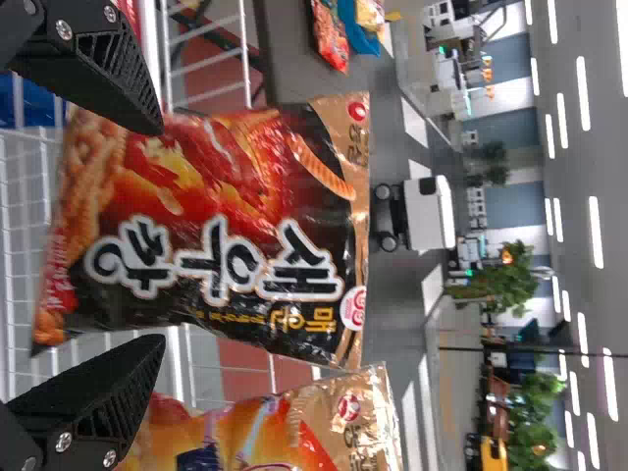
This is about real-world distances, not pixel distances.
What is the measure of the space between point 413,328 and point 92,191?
516.2cm

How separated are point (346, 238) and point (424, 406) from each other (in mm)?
5599

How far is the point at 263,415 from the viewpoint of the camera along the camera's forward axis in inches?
8.73

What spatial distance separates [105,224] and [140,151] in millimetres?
45

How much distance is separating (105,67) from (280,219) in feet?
0.375

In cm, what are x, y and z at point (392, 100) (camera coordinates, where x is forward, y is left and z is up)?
(506.3, -96.6, 174.5)

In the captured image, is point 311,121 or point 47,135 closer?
point 311,121

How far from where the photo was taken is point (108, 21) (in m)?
0.118

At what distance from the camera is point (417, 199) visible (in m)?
3.757

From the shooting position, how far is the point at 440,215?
3637 millimetres

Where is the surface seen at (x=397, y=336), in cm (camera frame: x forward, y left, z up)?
(440.5, -90.6, -117.6)

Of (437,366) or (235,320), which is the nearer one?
(235,320)

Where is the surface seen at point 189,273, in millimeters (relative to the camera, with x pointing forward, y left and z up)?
(205, 68, -21)

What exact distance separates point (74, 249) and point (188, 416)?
0.119 metres

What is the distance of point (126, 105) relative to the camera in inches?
5.48

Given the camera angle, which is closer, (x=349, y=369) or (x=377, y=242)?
(x=349, y=369)

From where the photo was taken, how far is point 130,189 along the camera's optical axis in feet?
0.702

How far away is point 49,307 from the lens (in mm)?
212

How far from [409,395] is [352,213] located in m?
4.899

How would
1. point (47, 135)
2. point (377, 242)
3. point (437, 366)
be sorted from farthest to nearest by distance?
point (437, 366) → point (377, 242) → point (47, 135)

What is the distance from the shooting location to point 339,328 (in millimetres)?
218

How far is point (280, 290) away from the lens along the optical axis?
0.691ft

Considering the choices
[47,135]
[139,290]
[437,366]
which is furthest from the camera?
[437,366]
